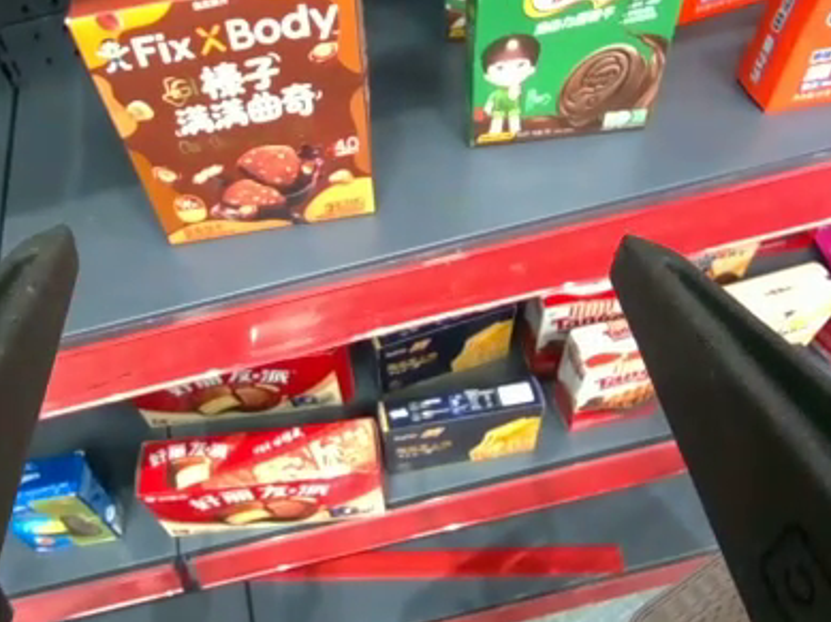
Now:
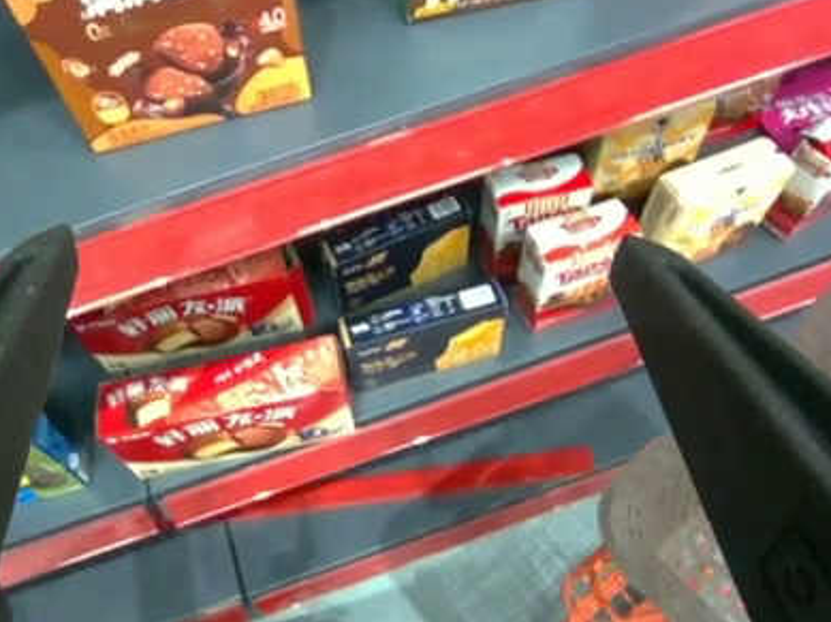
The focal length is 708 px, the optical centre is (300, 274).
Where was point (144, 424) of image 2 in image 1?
[182, 486]
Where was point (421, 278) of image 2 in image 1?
[462, 366]
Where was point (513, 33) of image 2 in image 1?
[569, 166]
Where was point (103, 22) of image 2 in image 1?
[194, 139]
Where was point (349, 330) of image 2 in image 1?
[387, 414]
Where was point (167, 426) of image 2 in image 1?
[204, 491]
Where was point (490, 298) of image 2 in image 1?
[528, 396]
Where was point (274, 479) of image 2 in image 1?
[301, 551]
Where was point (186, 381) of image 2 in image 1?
[227, 449]
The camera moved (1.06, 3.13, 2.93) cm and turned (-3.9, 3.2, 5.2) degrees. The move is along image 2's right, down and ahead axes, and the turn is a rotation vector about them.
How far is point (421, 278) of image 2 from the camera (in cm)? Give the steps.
Same point in image 1: (462, 366)
Lens distortion: small
With the camera's turn undone = (462, 366) rotated by (3.9, -3.2, -5.2) degrees = (425, 304)
Disparity in y = 304 - 278 = 26 px
Pixels from centre = 304 - 274 = 30 px
Depth = (focal length × move down - pixels from centre × move ahead) / disparity = (708 × 3.13 - 30 × 2.93) / 26 = (2216.04 - 87.9) / 26 = 2128.14 / 26 = 81.9 cm
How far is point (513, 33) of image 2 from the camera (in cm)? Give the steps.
Same point in image 1: (569, 166)
Lens distortion: small
With the camera's turn undone = (569, 166) rotated by (3.9, -3.2, -5.2) degrees = (515, 97)
Disparity in y = 97 - 33 = 64 px
Pixels from centre = 97 - 274 = -177 px
Depth = (focal length × move down - pixels from centre × move ahead) / disparity = (708 × 3.13 - (-177) × 2.93) / 64 = (2216.04 - (-518.61)) / 64 = 2734.65 / 64 = 42.7 cm
